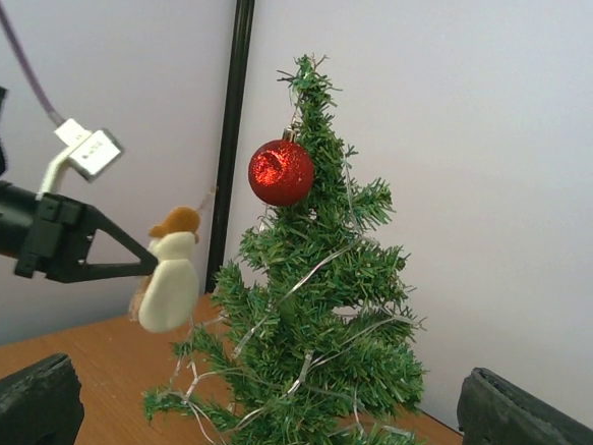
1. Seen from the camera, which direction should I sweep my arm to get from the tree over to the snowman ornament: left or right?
Left.
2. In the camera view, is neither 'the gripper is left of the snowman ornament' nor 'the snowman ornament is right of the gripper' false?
No.
